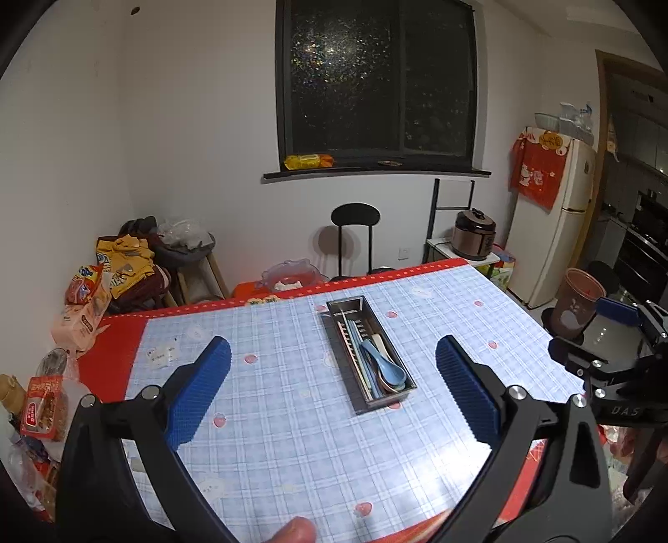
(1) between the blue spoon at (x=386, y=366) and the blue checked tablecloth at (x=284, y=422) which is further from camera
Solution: The blue spoon.
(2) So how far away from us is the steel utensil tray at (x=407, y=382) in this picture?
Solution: 42.9 centimeters.
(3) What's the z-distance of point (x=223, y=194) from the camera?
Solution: 120.4 centimeters.
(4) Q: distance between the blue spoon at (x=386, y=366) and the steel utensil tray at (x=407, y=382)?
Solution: 5.5 centimeters.
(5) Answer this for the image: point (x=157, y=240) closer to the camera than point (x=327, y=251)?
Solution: Yes.
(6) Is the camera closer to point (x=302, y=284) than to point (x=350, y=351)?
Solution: No.
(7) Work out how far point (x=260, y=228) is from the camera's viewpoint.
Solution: 135.5 centimeters.
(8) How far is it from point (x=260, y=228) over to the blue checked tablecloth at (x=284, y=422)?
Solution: 112.4 centimeters.
